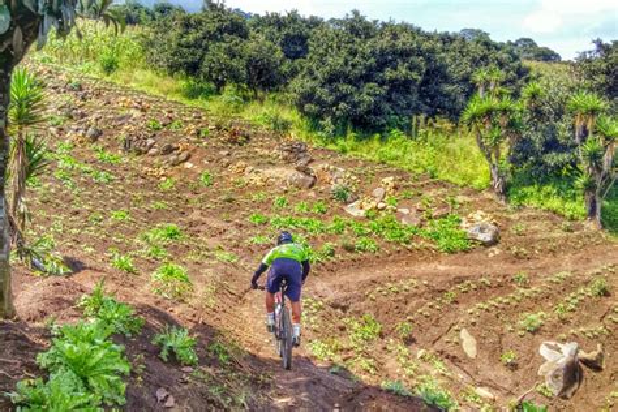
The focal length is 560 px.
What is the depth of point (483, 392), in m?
8.414
